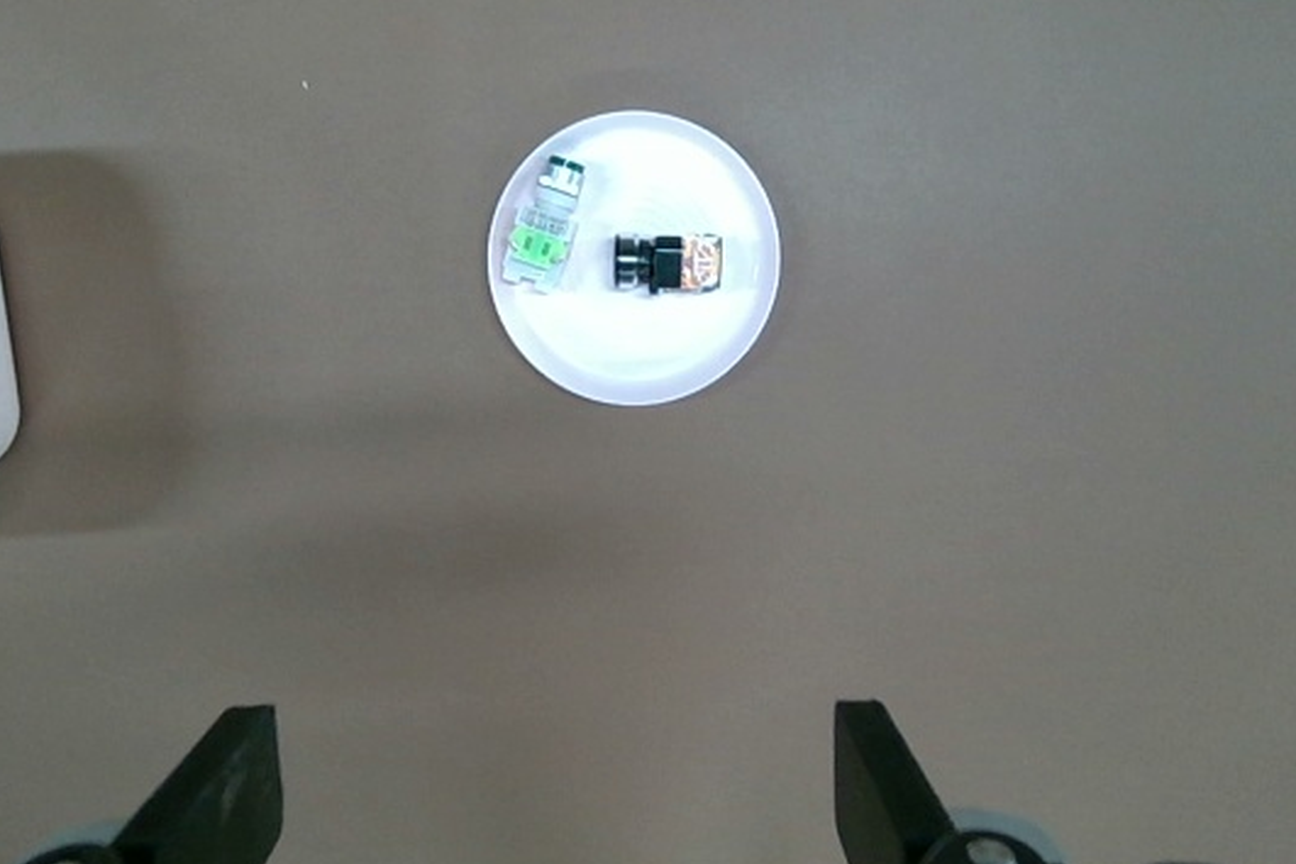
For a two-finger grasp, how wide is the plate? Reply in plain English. Edge to edge, the plate spans 18.2 cm.
